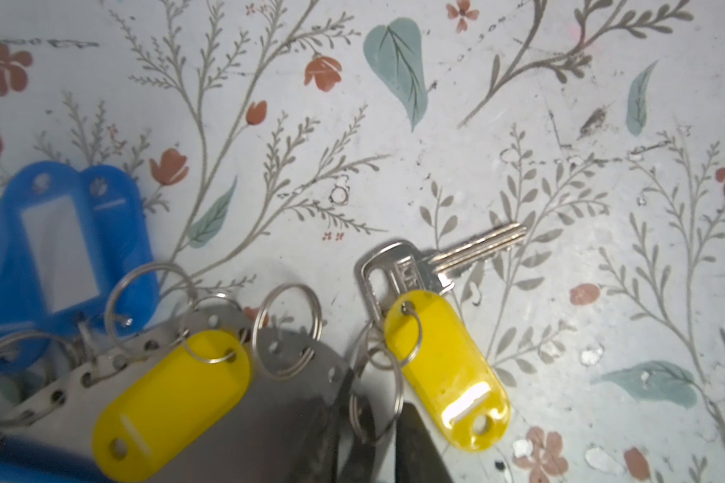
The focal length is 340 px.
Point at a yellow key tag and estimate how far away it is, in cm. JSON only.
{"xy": [451, 377], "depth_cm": 9.9}
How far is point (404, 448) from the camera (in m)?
0.076
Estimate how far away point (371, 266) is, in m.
0.106
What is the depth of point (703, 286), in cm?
10.9
